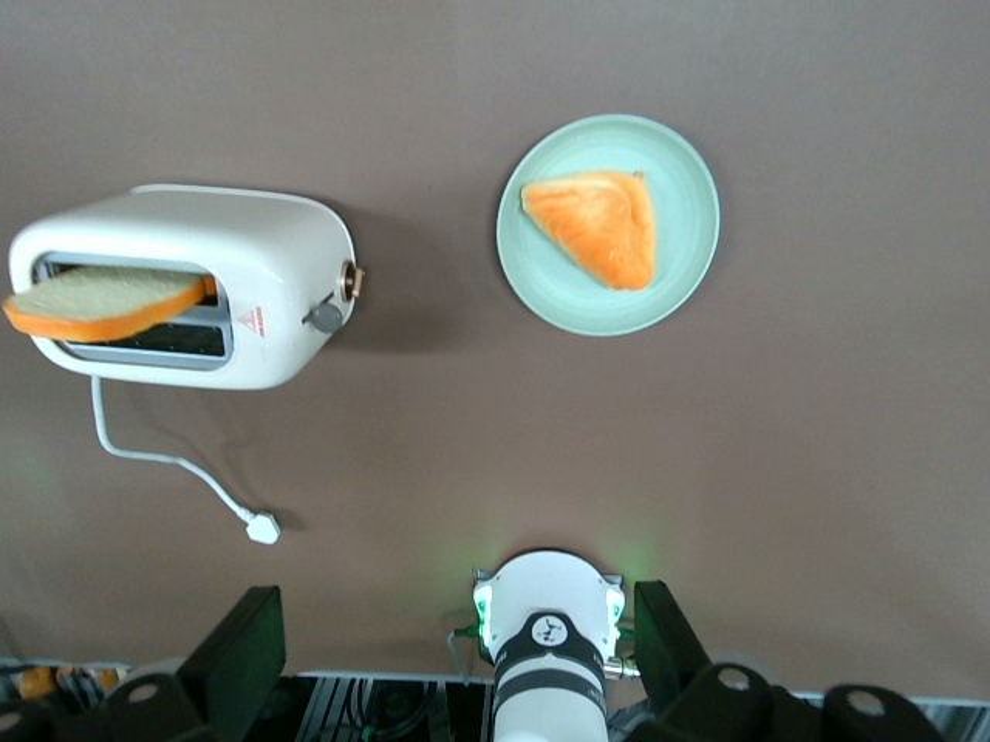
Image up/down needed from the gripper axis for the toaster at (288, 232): Up.
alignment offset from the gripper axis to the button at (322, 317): Left: 13.1 centimeters, up: 5.6 centimeters.
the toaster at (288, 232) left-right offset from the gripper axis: Left: 16.2 centimeters.
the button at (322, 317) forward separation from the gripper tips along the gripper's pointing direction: 31.8 centimeters.
